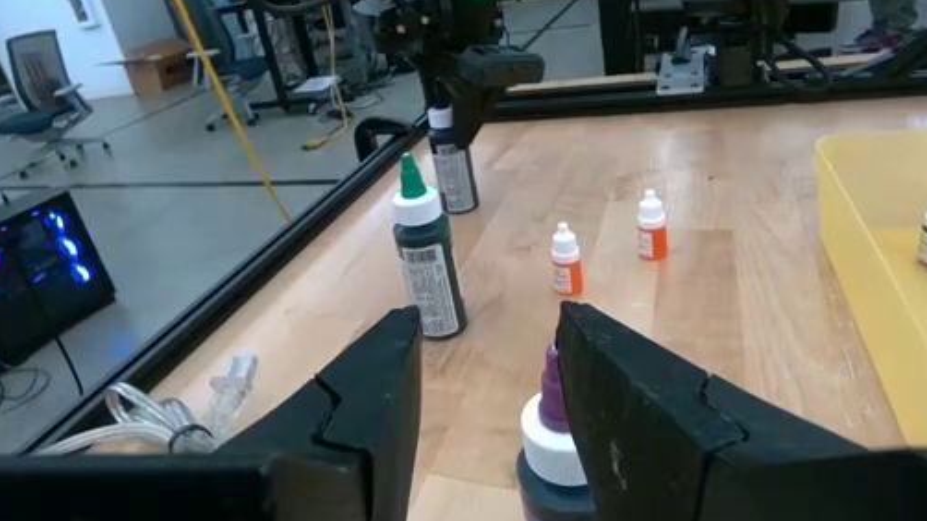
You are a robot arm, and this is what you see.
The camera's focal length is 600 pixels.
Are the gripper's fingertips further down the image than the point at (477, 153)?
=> yes
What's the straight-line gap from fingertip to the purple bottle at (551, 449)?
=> roughly 122mm
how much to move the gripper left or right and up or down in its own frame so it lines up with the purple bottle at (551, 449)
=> right 32mm; down 94mm
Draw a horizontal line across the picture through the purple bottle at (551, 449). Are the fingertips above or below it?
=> above
